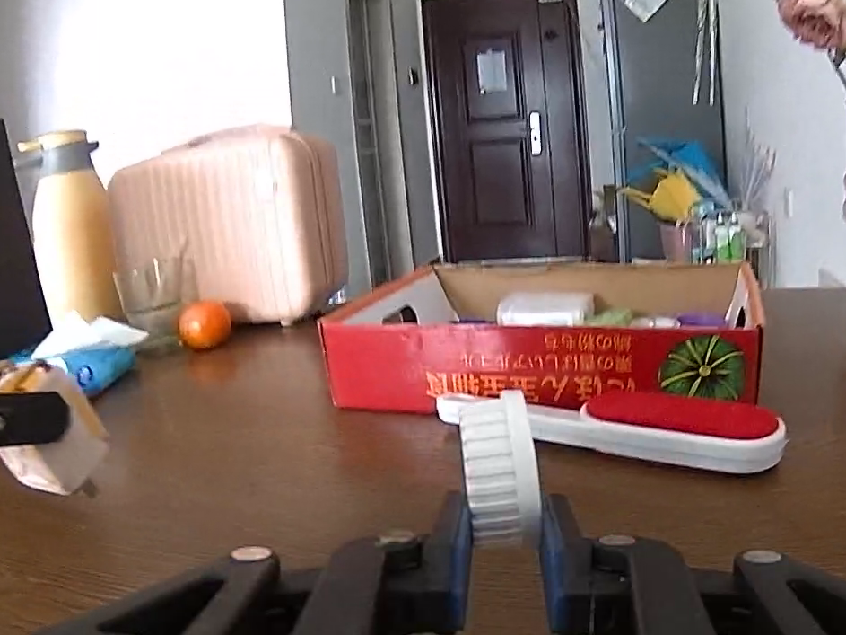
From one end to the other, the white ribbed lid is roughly 3.1 cm.
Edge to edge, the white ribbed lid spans 1.5 cm.
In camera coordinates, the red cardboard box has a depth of 45.8 cm.
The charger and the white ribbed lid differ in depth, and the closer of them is the white ribbed lid.
